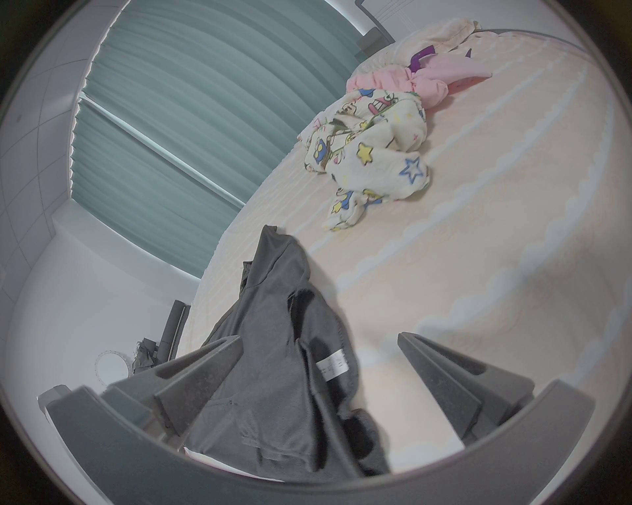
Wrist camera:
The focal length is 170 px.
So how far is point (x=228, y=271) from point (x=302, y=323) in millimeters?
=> 500
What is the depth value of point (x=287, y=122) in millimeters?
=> 1147
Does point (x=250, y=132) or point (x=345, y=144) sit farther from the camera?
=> point (x=250, y=132)
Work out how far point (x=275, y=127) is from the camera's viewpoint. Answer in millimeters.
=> 1163
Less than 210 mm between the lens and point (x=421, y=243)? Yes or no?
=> yes
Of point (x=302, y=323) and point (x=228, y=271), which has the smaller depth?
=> point (x=302, y=323)
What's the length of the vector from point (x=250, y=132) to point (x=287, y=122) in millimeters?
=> 310
